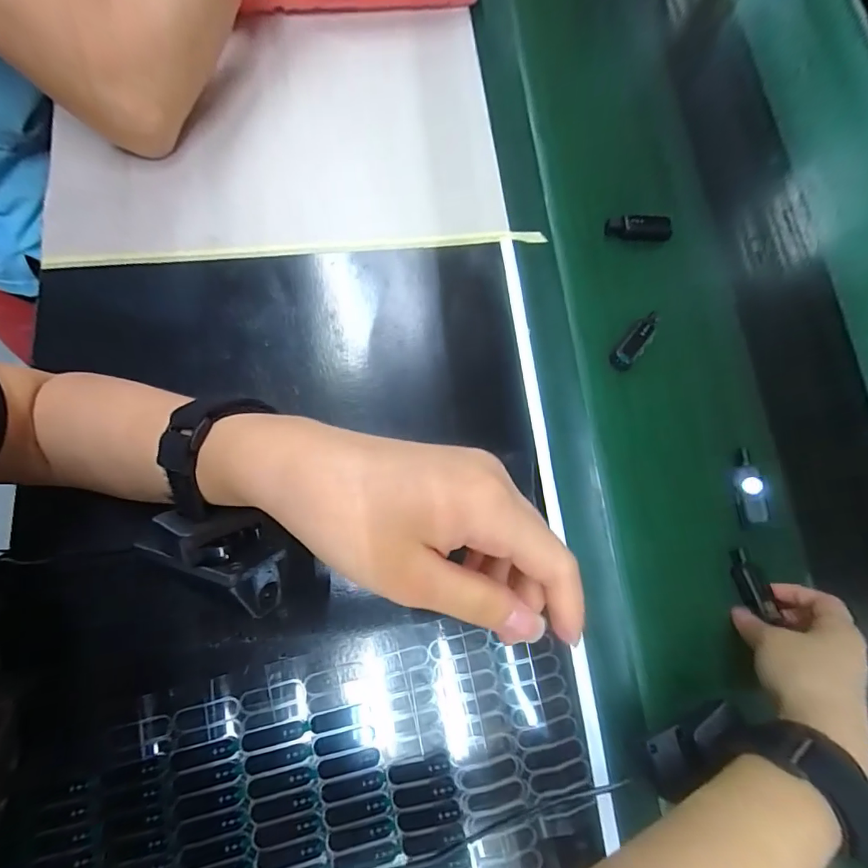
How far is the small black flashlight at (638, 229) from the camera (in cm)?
38.5
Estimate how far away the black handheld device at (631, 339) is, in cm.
36.0
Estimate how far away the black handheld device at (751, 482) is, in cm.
33.6
